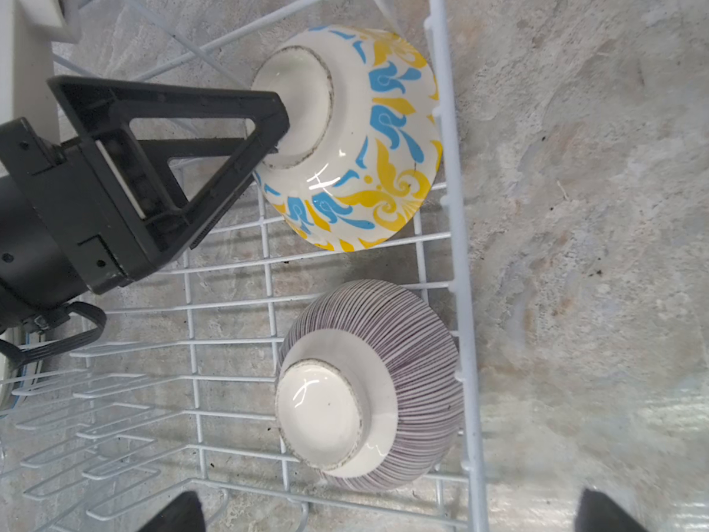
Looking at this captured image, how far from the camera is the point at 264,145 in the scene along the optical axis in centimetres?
17.9

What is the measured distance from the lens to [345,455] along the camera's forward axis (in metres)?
0.17

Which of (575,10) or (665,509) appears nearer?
(665,509)

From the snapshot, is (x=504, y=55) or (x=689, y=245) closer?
(x=689, y=245)

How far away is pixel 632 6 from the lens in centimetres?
19.0

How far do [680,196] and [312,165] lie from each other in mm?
177

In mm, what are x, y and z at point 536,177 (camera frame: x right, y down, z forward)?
(100, -45, 212)

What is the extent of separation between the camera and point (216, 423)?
1.108ft

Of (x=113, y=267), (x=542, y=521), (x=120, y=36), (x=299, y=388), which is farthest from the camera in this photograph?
(x=120, y=36)

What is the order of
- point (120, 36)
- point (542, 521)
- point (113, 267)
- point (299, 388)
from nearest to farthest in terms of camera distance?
point (113, 267)
point (299, 388)
point (542, 521)
point (120, 36)

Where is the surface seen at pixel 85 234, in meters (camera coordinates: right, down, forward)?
(-0.101, -0.011, 0.161)

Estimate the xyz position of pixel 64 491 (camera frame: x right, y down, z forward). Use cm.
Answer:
(-31.8, 23.5, 45.8)

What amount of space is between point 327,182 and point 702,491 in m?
0.23

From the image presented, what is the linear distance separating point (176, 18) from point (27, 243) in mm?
256

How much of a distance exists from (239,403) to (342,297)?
16.7cm

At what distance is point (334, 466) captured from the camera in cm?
17.9

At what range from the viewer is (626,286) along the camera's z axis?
0.621 feet

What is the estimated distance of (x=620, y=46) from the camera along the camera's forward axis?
192 millimetres

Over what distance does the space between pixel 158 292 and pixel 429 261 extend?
25.7 cm

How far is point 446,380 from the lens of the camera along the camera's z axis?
7.55 inches

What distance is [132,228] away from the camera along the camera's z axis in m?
0.15

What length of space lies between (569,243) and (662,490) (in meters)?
0.13
